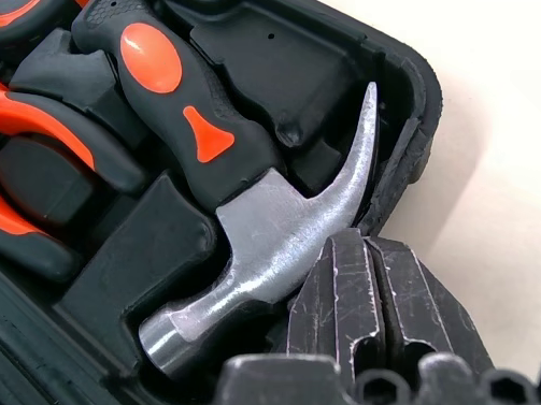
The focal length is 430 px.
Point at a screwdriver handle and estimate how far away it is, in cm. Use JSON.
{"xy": [222, 149], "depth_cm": 13.2}
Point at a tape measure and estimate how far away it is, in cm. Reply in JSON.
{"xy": [30, 5], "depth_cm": 16.5}
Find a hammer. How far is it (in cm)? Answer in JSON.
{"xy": [276, 230], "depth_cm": 12.1}
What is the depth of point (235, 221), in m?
0.124
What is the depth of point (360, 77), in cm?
13.8
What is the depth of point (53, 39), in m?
0.163
